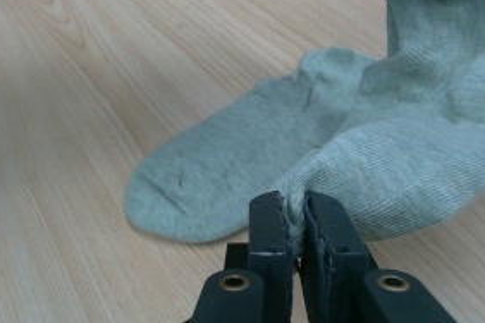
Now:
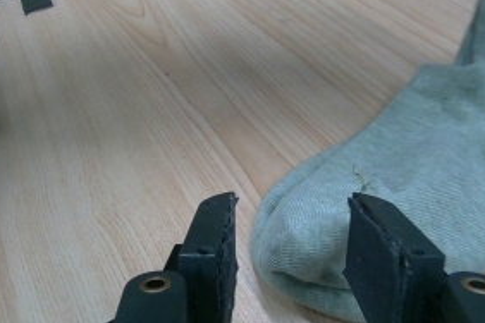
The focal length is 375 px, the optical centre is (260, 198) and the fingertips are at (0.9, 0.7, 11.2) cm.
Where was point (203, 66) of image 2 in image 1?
[113, 62]
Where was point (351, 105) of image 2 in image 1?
[222, 90]
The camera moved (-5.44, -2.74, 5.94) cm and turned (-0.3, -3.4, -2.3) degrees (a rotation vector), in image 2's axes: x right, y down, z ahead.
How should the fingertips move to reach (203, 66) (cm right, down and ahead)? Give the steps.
In image 1: (113, 62)
Lens distortion: small
With the camera's turn undone = (113, 62) rotated by (0.3, 3.4, 2.3) degrees = (143, 57)
Parallax in x = 143 - 203 = -60 px
Pixels from centre = 143 - 260 = -117 px
Depth = (focal length * move right - pixels from centre * move ahead) / parallax = (375 * (-5.44) - (-117) * 5.94) / (-60) = (-2040 - (-694.98)) / (-60) = -1345.02 / (-60) = 22.4 cm
Right of the camera = (x - centre x) * depth / focal length = (203 - 260) * 22.4 / 375 = -3.4 cm
Down from the camera = (y - centre y) * depth / focal length = (66 - 198) * 22.4 / 375 = -7.9 cm
From the fingertips = (right, down, depth) - fingertips = (-3.4, -7.9, 22.4) - (0.9, 0.7, 11.2) = (-4.3, -8.6, 11.2) cm
Would the fingertips close on that exact spot? no
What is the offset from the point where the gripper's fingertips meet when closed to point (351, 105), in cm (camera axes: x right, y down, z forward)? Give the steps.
In image 1: (222, 90)
Lens distortion: small
With the camera's turn undone = (222, 90) rotated by (0.3, 3.4, 2.3) degrees = (249, 87)
Parallax in x = 249 - 351 = -102 px
Pixels from centre = 249 - 260 = -11 px
Depth = (focal length * move right - pixels from centre * move ahead) / parallax = (375 * (-5.44) - (-11) * 5.94) / (-102) = (-2040 - (-65.34)) / (-102) = -1974.66 / (-102) = 19.4 cm
Right of the camera = (x - centre x) * depth / focal length = (351 - 260) * 19.4 / 375 = 4.7 cm
Down from the camera = (y - centre y) * depth / focal length = (105 - 198) * 19.4 / 375 = -4.8 cm
From the fingertips = (right, down, depth) - fingertips = (4.7, -4.8, 19.4) - (0.9, 0.7, 11.2) = (3.8, -5.5, 8.2) cm
Would the fingertips close on that exact spot? no
